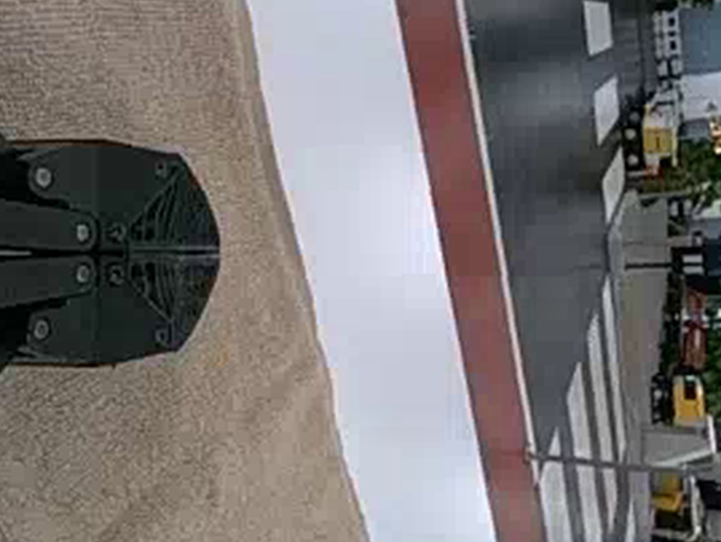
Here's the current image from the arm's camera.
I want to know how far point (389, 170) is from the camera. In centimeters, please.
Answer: Approximately 41.0 cm.
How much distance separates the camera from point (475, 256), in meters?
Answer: Maybe 2.894 m.
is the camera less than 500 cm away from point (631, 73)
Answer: No.
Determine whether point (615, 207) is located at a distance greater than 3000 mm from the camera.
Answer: Yes.
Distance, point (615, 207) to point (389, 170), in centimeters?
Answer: Close to 704.6 cm.
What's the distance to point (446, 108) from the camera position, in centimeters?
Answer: 266.5 cm.
